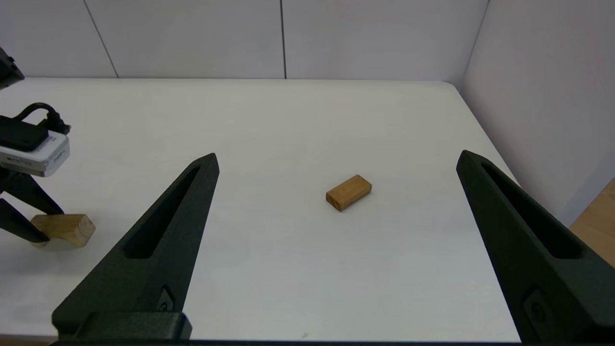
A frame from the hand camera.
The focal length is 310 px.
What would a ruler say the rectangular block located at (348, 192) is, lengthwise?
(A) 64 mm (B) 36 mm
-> (A)
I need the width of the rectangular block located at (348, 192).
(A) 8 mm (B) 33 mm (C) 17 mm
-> (B)
